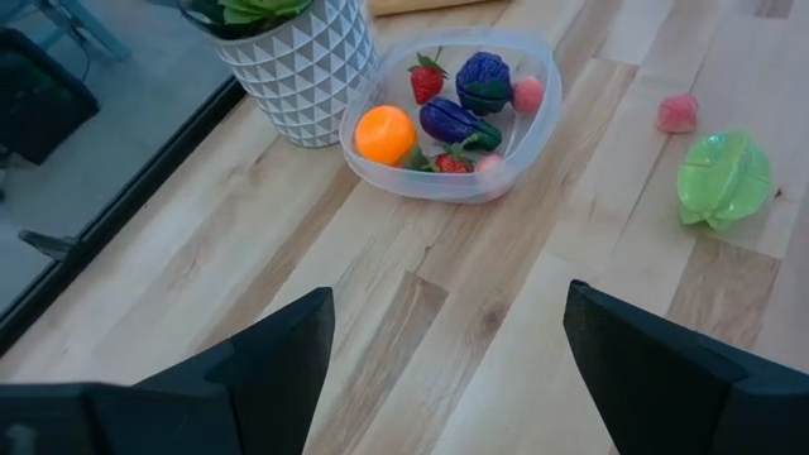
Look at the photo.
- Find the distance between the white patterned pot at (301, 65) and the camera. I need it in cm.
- Looks like 33.8 cm.
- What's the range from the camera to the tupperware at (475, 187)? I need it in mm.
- It's 296 mm away.
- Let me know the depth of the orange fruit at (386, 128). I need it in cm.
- About 33.4 cm from the camera.
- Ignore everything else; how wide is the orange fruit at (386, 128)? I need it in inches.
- 1.9 in or so.
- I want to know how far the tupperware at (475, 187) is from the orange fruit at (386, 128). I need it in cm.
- Looks like 9.3 cm.
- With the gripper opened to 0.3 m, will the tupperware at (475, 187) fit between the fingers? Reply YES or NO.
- YES
